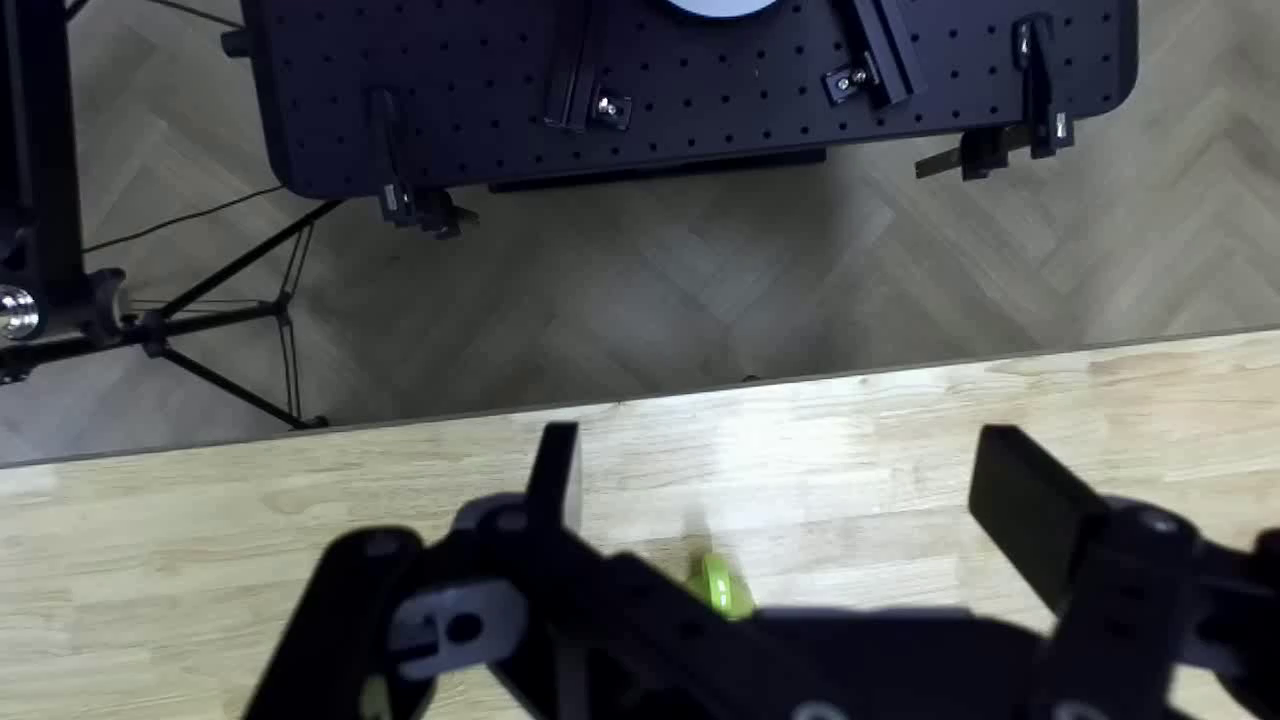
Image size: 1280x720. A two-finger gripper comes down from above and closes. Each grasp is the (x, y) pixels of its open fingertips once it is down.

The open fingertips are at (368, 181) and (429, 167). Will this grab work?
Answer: Yes

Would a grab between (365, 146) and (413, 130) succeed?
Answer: Yes

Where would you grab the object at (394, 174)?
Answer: [[366, 160], [418, 149]]

